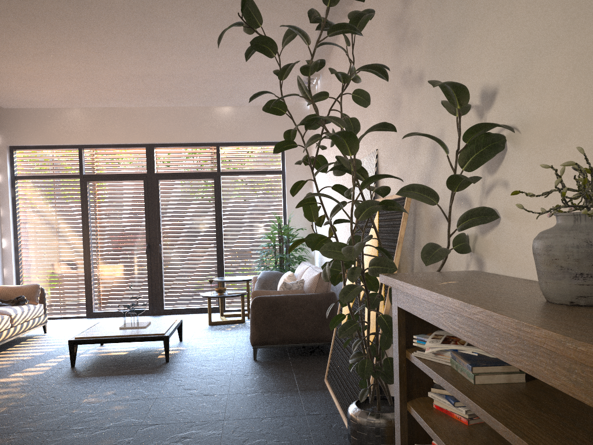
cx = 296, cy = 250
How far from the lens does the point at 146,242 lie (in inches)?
343

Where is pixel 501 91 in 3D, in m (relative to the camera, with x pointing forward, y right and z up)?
(2.09, 0.84, 0.65)

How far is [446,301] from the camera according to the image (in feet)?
5.02

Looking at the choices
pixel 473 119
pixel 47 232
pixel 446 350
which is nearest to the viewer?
pixel 446 350

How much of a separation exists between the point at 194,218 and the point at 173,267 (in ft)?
2.99

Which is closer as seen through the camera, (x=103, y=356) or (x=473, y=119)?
(x=473, y=119)

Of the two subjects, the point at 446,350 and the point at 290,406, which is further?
the point at 290,406

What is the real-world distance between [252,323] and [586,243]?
4.47 meters

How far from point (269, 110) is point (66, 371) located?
366cm

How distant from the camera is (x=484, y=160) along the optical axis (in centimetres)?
207

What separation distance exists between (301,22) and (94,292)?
5.88m

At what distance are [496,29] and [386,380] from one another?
1741 millimetres

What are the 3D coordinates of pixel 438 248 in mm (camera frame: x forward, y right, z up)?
(2178, 602, 8)

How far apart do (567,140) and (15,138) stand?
878 centimetres

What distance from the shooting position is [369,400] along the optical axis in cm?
301

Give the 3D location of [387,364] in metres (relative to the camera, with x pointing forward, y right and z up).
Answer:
(2.72, 0.48, -0.60)

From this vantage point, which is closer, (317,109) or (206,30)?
(317,109)

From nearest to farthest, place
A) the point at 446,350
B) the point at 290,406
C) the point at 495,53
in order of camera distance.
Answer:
1. the point at 446,350
2. the point at 495,53
3. the point at 290,406

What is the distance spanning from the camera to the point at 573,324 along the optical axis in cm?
105

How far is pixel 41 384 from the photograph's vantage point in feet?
15.9

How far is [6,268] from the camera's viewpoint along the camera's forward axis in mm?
8443

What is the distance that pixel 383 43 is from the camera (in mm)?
3875

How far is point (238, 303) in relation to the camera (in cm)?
896
